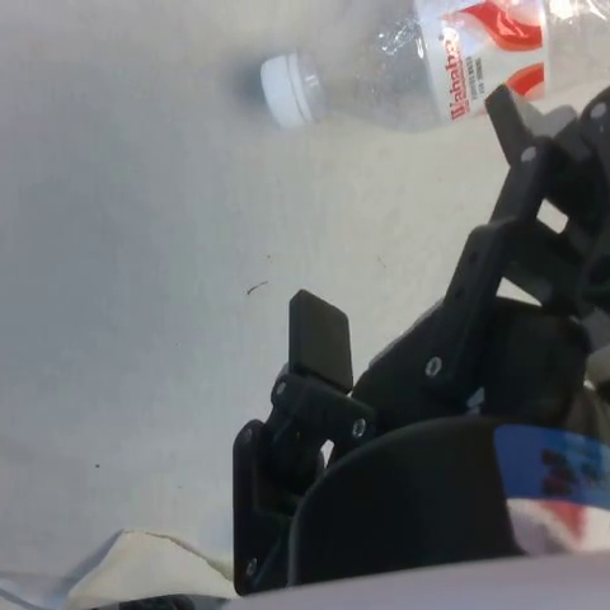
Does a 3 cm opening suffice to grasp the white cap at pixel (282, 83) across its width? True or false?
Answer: True.
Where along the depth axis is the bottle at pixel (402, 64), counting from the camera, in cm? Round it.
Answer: 32
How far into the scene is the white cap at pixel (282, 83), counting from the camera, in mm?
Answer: 347
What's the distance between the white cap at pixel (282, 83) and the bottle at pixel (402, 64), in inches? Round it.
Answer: 2
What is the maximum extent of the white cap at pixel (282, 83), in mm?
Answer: 31
